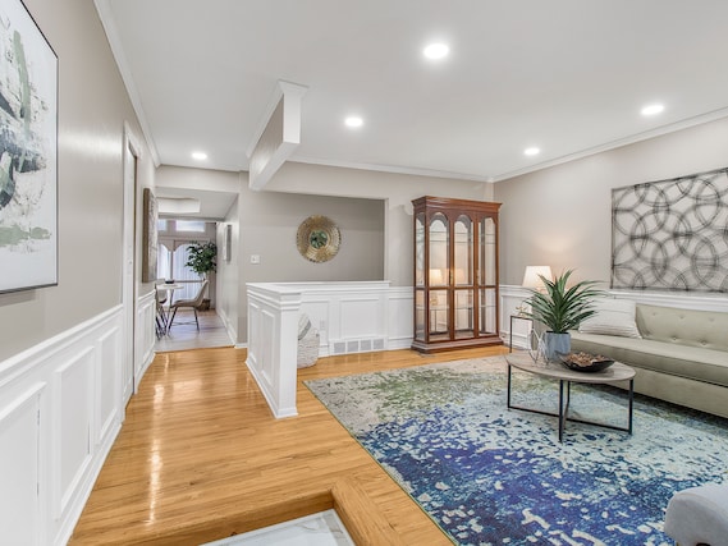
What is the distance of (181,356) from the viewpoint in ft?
15.3

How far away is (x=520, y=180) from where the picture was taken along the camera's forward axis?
5316mm

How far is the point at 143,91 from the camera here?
9.70ft

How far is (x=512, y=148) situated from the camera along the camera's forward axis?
4311mm

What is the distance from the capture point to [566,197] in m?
4.63

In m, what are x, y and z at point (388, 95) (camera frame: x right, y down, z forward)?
(0.19, -1.39, 2.98)

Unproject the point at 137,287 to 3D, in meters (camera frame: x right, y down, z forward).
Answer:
(-1.93, 0.12, 3.28)

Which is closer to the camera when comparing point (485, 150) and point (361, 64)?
point (361, 64)

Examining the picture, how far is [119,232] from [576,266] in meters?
4.57

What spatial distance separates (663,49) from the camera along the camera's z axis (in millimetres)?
2299

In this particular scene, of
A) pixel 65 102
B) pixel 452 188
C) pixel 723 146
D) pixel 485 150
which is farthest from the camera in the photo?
pixel 452 188

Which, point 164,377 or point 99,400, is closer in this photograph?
point 99,400

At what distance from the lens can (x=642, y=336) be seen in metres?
3.57

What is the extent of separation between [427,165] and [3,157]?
4.64 metres

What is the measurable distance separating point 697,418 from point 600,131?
264 cm

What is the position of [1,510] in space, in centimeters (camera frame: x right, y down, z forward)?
(-94, 62, 101)

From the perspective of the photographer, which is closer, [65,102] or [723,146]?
[65,102]

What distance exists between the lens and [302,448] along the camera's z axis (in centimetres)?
230

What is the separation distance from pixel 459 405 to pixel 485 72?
2436mm

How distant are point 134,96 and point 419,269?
11.6ft

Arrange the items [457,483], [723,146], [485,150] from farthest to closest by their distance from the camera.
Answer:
[485,150] > [723,146] > [457,483]

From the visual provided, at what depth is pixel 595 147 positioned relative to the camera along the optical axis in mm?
4202

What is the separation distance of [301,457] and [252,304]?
207cm
